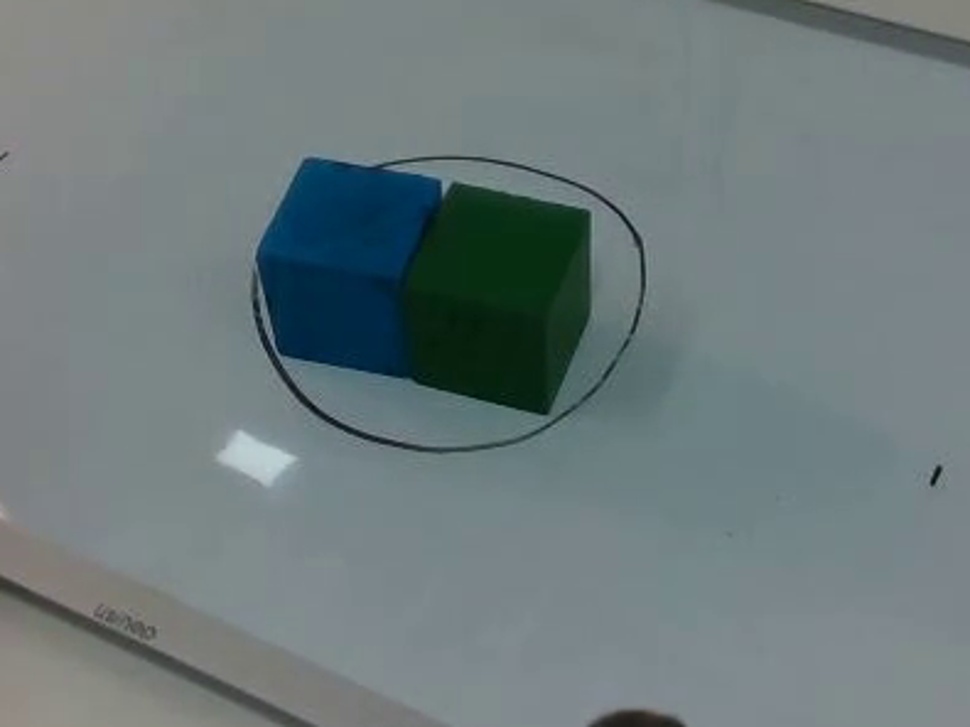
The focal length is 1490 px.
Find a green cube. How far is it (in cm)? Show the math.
Position in the image: (497, 291)
Edges: (473, 397), (521, 196)
Size in pixels = sqrt((521 - 473)^2 + (397 - 196)^2) = 207 px
Physical size ≈ 6.8 cm
Distance from the camera = focal length * physical size / size in pixels = 1490 * 6.8 / 207 = 48.9 cm
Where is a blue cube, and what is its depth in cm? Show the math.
Position in the image: (345, 234)
Edges: (324, 363), (360, 167)
Size in pixels = sqrt((360 - 324)^2 + (363 - 167)^2) = 199 px
Physical size ≈ 6.7 cm
Distance from the camera = focal length * physical size / size in pixels = 1490 * 6.7 / 199 = 50.2 cm
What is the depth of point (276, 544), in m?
0.469
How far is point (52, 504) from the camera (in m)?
0.484
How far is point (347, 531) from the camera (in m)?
0.471
